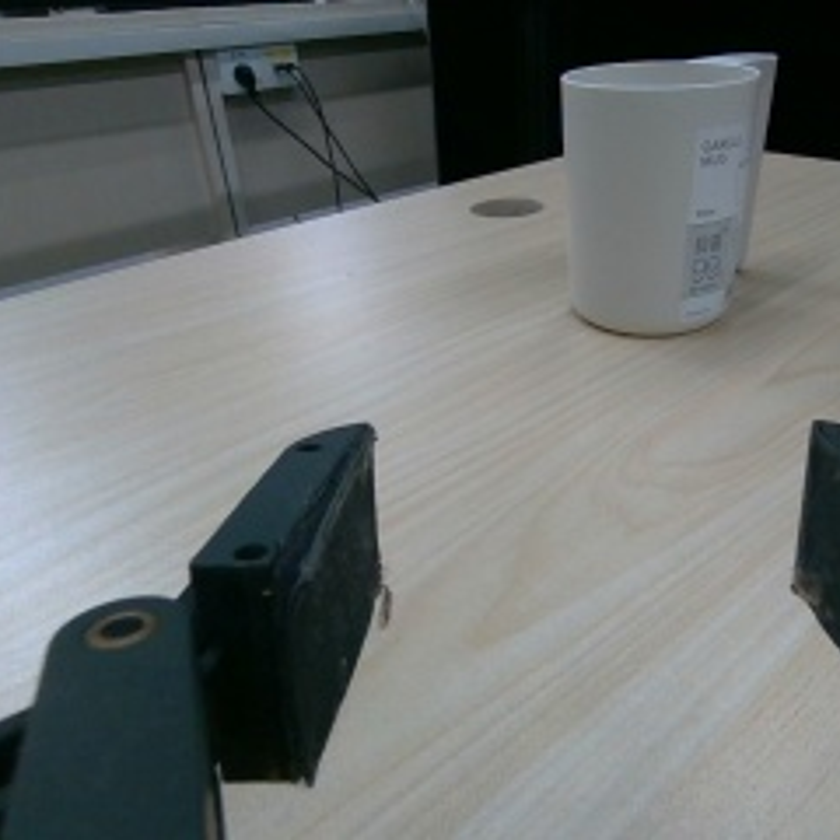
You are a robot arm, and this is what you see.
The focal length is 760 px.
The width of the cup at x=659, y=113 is 6.7 centimetres.
